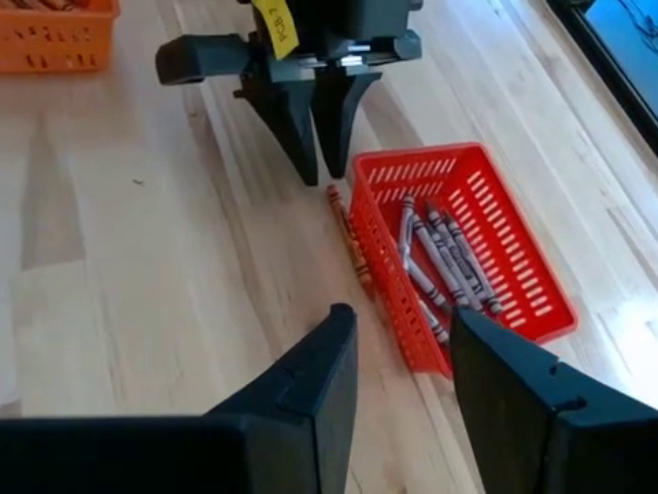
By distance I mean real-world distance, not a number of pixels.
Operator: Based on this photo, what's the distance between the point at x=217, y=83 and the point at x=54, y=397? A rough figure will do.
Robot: 0.25 m.
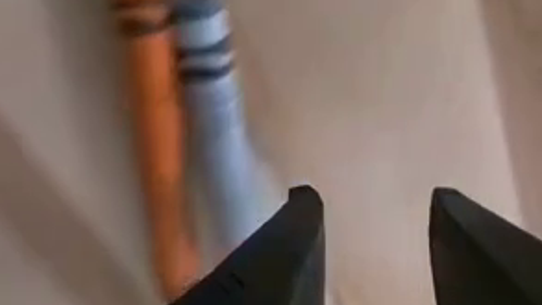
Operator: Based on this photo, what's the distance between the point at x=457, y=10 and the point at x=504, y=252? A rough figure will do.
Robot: 0.06 m.
